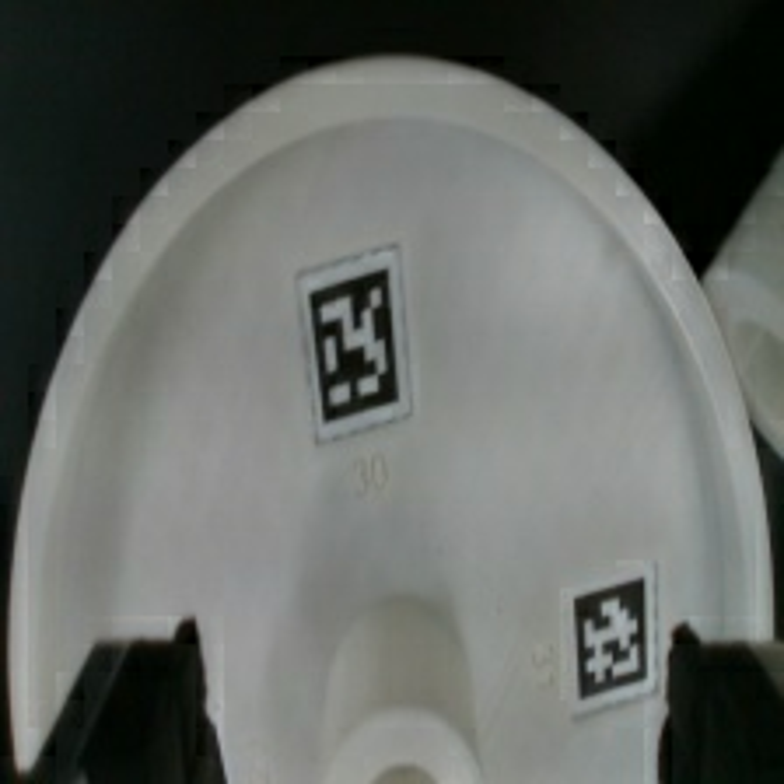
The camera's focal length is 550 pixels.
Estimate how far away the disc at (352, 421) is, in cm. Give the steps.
True size ≈ 16.5 cm
Edges: (43, 421), (743, 421)
Size in pixels = 743 − 43 = 700 px
Depth = focal length × true size / size in pixels = 550 × 16.5 / 700 = 13.0 cm
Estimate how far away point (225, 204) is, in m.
0.13
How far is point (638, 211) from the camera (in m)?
0.12
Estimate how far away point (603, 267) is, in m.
0.14
